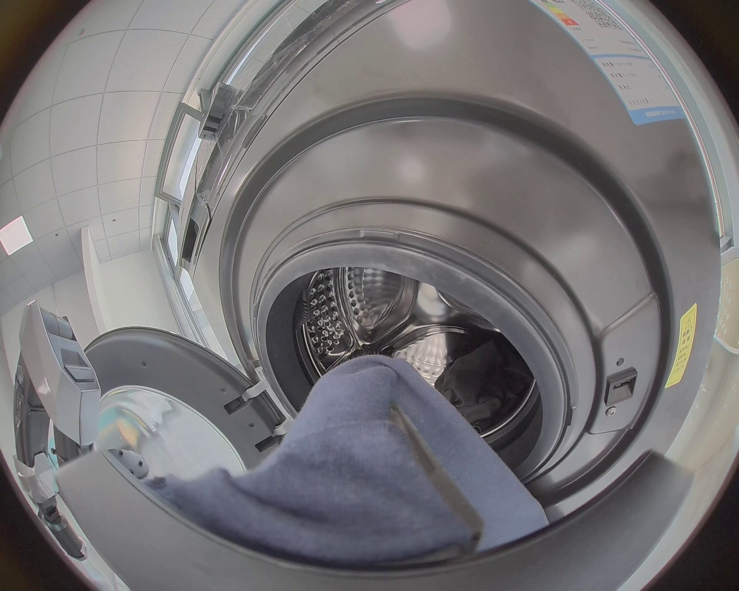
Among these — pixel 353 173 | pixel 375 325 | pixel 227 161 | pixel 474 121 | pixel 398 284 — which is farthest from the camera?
pixel 375 325

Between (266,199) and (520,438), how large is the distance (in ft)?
1.058

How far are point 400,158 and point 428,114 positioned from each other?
26mm

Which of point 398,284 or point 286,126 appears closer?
point 286,126

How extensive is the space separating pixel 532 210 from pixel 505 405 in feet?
0.981

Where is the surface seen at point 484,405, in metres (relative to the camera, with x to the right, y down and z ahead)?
(0.171, 0.166, 0.251)

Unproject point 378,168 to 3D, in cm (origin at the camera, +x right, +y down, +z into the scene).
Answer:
(0.5, -6.6, 9.4)

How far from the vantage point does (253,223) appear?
15.6 centimetres

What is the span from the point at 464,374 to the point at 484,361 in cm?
4.6

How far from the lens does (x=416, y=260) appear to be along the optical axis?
101 millimetres

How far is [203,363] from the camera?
0.221 metres

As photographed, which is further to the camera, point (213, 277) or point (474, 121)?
point (213, 277)

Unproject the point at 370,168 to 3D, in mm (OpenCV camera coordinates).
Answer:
(0, -68, 96)

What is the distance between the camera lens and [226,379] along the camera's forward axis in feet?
0.757

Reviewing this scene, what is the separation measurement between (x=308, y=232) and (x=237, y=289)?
0.145 m

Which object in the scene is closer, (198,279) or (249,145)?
(249,145)

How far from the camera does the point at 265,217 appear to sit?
0.147m

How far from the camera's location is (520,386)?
263 mm

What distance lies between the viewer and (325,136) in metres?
0.097

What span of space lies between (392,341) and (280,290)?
37.2cm

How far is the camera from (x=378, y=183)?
0.098m

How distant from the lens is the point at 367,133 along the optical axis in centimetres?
8.7

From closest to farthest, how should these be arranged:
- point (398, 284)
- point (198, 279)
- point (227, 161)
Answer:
point (227, 161) < point (198, 279) < point (398, 284)
